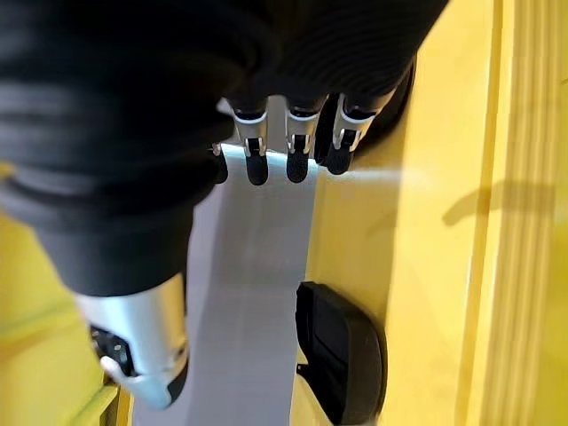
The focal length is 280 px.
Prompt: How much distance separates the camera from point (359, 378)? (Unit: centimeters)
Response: Somewhere near 32.2cm.

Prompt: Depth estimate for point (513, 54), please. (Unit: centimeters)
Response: Roughly 19.1cm.

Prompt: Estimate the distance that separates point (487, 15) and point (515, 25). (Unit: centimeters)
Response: Somewhere around 2.5cm.

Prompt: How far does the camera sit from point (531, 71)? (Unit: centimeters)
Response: Roughly 19.3cm.

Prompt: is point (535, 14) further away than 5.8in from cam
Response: yes

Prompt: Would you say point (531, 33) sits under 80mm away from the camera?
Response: no

